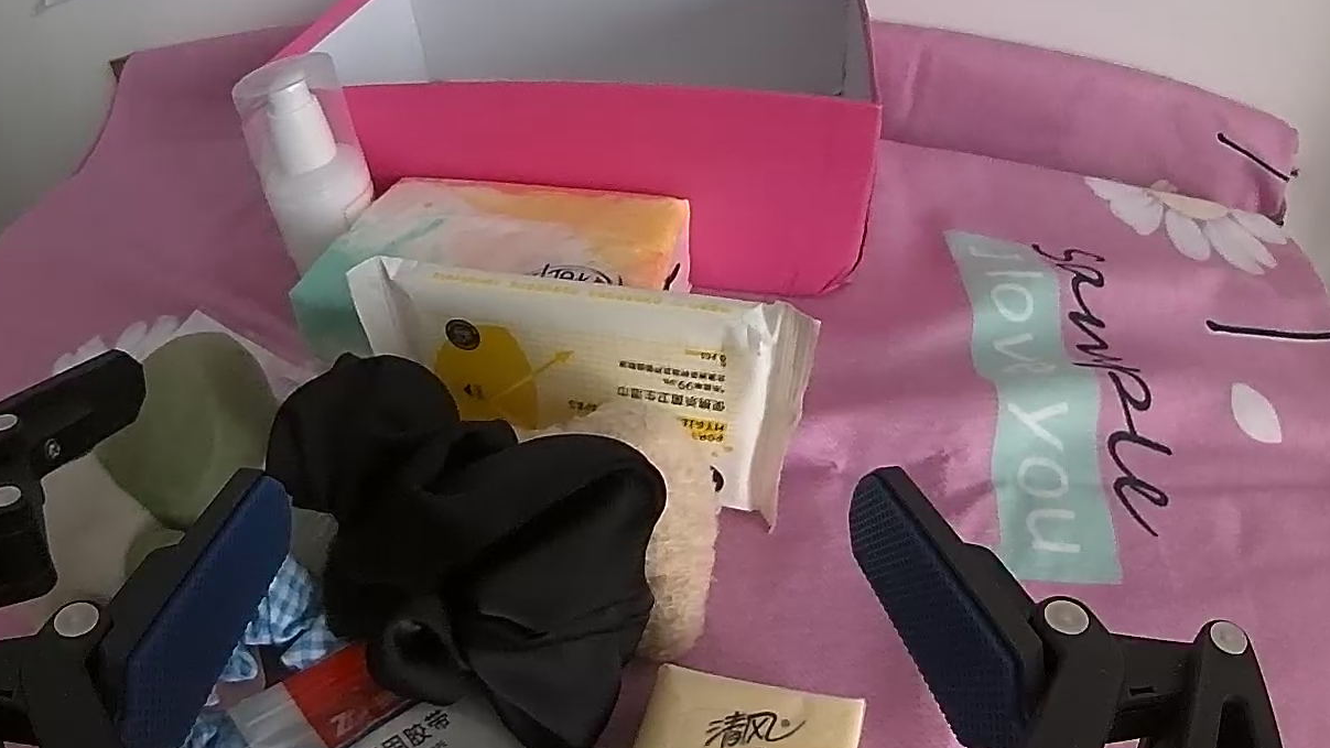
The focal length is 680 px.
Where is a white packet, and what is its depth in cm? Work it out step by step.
Position in the image: (527, 351)
Endpoints: (357, 309), (798, 418)
Size in pixels = sqrt((798 - 357)**2 + (418 - 309)**2) = 454 px
Actual size ~ 12.9 cm
Depth = focal length * actual size / size in pixels = 680 * 12.9 / 454 = 19.3 cm
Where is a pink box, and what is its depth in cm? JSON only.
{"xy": [595, 53], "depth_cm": 41.4}
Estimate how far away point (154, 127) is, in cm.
51.0
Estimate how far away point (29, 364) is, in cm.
29.4
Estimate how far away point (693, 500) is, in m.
0.163
